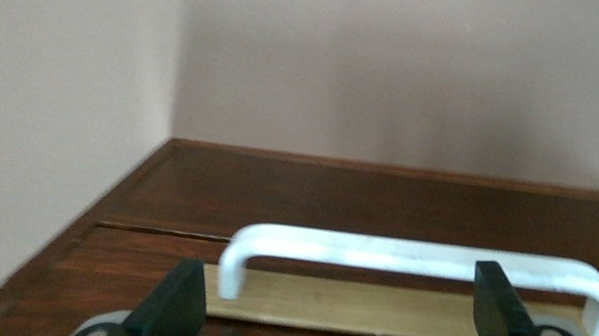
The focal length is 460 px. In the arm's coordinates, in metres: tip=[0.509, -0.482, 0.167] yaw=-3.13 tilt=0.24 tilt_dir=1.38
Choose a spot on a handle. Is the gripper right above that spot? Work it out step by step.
Handle: at (284, 241)
Going straight down, the gripper lands at: (344, 253)
Offset right in the picture ≈ -0.024 m
Offset up in the picture ≈ 0.004 m
Picture right, in the arm's axes = (cos(yaw), sin(yaw)) = (cos(-3.13), sin(-3.13)) = (-1.000, -0.012)
Picture up, in the arm's axes = (-sin(yaw), cos(yaw)) = (0.012, -1.000)
Move = offset right × picture right + offset up × picture up = -0.024 × (-1.000, -0.012) + 0.004 × (0.012, -1.000) = (0.024, -0.004) m
New position = tip + move = (0.509, -0.482) + (0.024, -0.004) = (0.533, -0.486) m
Distance to move = √(0.024² + (-0.004)²) = 0.024 m
Lined up (within 0.02 m)? 0.024 ≥ 0.02, so no
